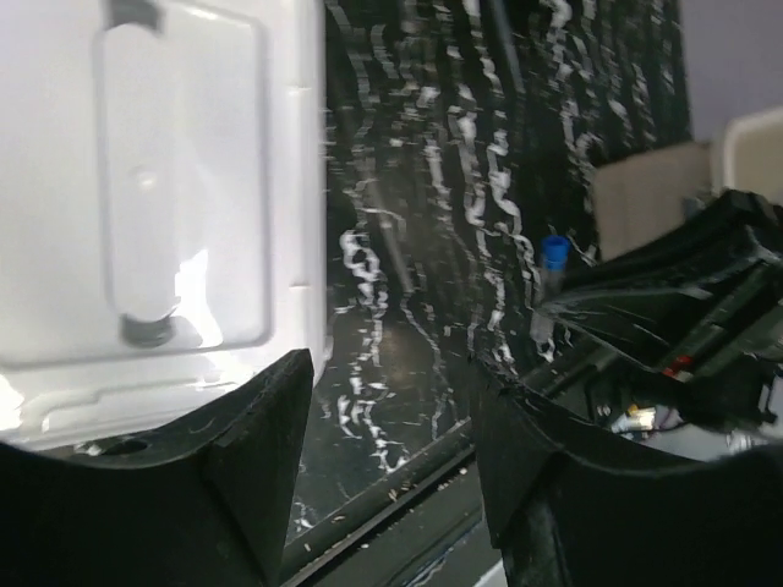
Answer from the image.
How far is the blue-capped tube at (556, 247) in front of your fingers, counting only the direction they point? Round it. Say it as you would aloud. thirteen centimetres
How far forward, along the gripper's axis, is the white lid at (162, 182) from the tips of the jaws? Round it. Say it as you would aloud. fifteen centimetres
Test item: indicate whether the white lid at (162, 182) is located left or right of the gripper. left
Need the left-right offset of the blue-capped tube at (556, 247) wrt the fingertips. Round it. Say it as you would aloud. right: ten centimetres
